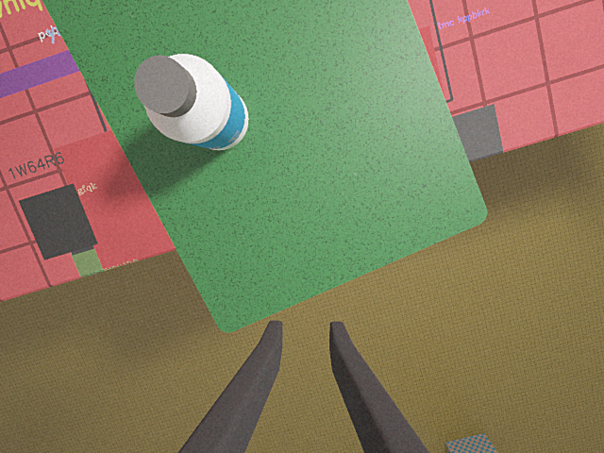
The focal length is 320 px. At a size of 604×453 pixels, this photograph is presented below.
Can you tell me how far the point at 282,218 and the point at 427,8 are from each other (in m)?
0.21

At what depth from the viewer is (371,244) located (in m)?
0.30

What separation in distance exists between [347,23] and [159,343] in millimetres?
1315

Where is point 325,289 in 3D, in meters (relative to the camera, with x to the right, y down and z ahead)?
(0.022, 0.060, 0.308)

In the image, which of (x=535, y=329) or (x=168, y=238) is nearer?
(x=168, y=238)

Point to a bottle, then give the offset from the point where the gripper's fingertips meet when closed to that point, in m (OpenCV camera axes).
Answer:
(191,101), offset (-0.065, -0.116, 0.051)

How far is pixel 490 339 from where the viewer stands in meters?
1.23

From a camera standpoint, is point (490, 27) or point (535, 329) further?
point (535, 329)

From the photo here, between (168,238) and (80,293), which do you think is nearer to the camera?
(168,238)

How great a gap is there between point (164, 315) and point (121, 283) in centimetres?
20.3

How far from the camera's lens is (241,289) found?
31.0 centimetres

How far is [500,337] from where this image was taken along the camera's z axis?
123.0cm

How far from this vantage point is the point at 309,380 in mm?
1276

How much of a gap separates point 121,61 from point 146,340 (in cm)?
123.1

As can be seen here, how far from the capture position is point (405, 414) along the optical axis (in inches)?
50.86

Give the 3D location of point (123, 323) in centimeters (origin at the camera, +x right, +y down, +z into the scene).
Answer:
(-69.4, 37.6, 125.2)

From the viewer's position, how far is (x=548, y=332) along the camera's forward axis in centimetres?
122.4

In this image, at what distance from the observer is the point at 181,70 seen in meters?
0.17
